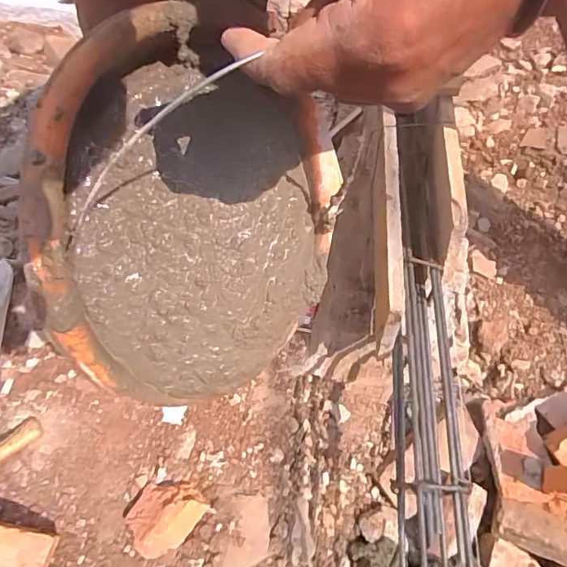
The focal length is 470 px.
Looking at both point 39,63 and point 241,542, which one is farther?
point 39,63

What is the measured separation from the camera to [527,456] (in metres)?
0.752

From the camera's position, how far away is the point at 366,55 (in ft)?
0.511

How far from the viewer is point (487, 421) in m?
0.809

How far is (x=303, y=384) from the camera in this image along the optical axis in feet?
2.677

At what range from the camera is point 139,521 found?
58.6 centimetres

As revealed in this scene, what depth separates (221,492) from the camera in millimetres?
642

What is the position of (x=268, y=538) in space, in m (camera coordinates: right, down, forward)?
(-0.016, 0.336, 0.663)

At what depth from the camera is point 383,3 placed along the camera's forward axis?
0.147 metres

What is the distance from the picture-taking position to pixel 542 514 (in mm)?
739

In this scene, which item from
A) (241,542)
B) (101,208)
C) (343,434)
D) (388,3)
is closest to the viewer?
(388,3)

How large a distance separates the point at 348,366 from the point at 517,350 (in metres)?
0.313

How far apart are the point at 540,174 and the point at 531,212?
7.9 centimetres

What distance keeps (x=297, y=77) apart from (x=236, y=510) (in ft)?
1.893

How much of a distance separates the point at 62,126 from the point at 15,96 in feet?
2.204

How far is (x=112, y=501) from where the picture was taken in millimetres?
614

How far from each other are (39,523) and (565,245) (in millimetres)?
910

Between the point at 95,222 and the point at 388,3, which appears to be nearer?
the point at 388,3

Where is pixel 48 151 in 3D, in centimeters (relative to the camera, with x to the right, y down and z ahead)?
(-12.2, -7.1, 25.2)

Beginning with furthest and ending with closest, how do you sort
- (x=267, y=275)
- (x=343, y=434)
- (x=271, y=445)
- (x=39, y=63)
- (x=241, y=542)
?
(x=39, y=63)
(x=343, y=434)
(x=271, y=445)
(x=241, y=542)
(x=267, y=275)

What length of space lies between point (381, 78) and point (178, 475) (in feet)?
1.948

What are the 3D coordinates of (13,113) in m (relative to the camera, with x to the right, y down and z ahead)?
(-0.433, -0.279, 0.777)

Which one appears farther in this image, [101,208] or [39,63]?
[39,63]
